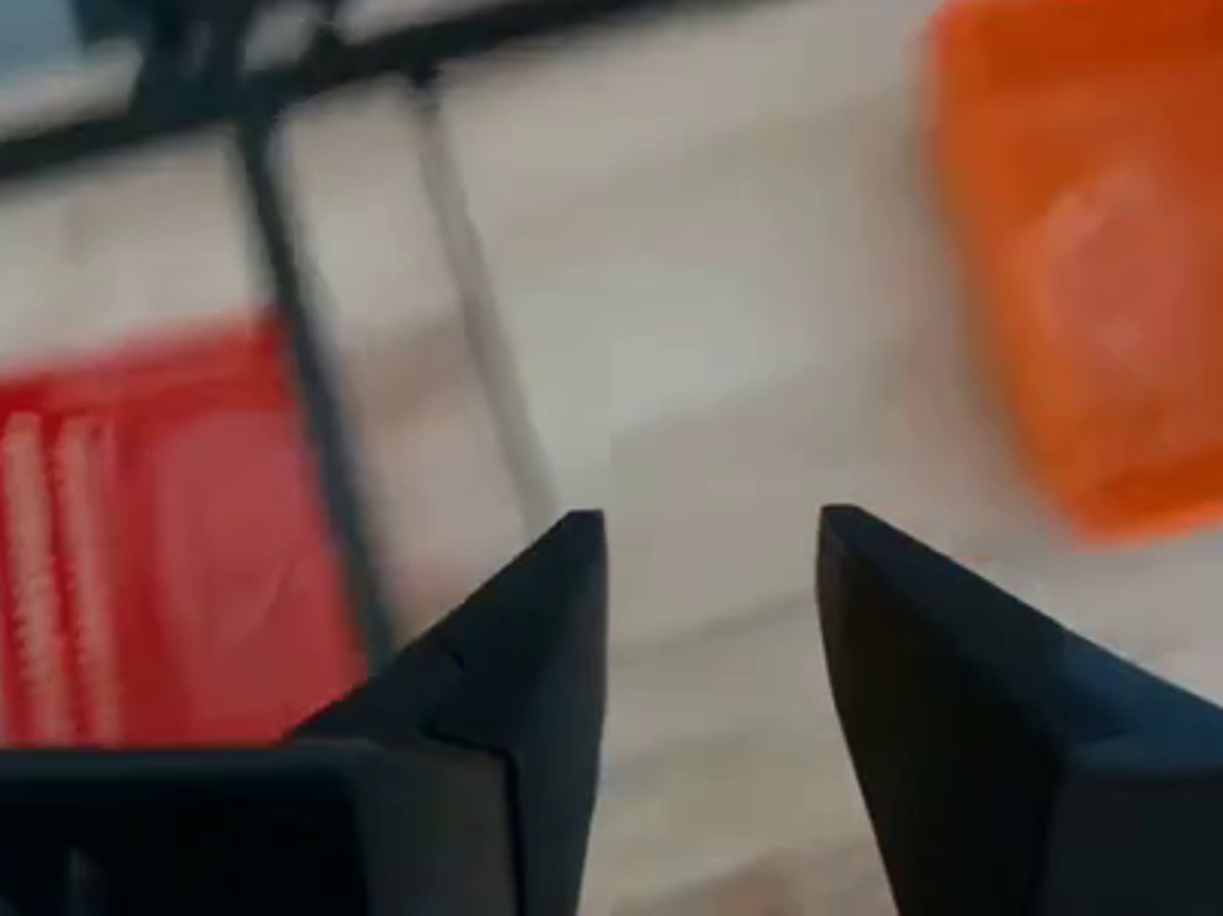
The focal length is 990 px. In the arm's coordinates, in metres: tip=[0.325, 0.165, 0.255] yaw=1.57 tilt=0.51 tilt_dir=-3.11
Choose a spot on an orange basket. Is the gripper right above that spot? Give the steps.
Orange basket: pixel (1178, 165)
Where the gripper would land: (664, 544)
Error right in the image: about 0.168 m
Error up in the image: about 0.121 m
Image right, in the arm's axes = (cos(yaw), sin(yaw)) = (cos(1.57), sin(1.57)) = (0.001, 1.000)
Image up, in the arm's axes = (-sin(yaw), cos(yaw)) = (-1.000, 0.001)
Move = error right * image right + error up * image up = 0.168 * (0.001, 1.000) + 0.121 * (-1.000, 0.001) = (-0.121, 0.168) m
Target = tip + move = (0.325, 0.165) + (-0.121, 0.168) = (0.204, 0.333) m
Distance to move = sqrt((-0.121)^2 + 0.168^2) = 0.207 m
Lined up (within 0.02 m)? 0.207 >= 0.02, so no
